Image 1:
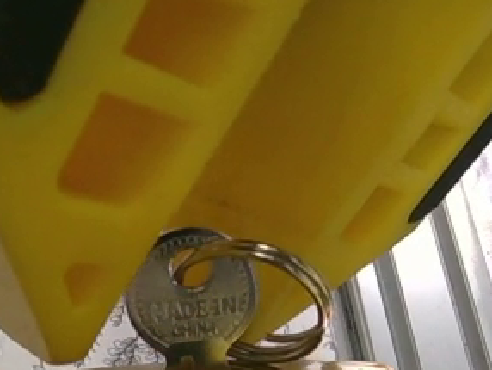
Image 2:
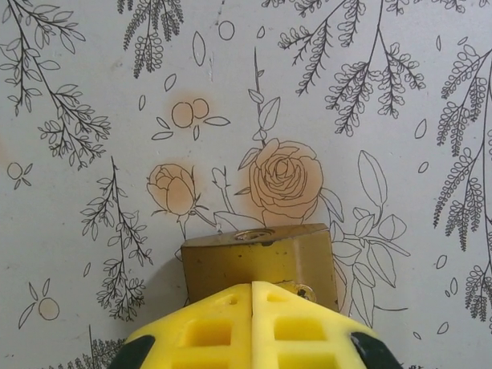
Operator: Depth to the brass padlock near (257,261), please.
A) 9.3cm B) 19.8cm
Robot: A
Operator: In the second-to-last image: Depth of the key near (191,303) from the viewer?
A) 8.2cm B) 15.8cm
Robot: A
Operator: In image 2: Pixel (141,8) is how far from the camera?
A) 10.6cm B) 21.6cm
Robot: A
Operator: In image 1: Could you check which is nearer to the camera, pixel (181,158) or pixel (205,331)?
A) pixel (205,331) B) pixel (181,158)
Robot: B
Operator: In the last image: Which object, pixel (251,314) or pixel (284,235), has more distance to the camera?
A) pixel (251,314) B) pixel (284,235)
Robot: B
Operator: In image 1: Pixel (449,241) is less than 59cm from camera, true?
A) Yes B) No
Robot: A
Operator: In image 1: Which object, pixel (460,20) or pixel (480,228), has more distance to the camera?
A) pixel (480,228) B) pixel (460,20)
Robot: A
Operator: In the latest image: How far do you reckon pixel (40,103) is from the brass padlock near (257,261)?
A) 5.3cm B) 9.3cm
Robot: B
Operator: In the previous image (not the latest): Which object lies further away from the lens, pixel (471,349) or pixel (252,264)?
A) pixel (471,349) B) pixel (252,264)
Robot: A
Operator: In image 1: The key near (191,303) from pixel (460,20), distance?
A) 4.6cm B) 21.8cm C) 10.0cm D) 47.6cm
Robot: A
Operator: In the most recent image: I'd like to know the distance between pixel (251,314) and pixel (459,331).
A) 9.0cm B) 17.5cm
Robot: A
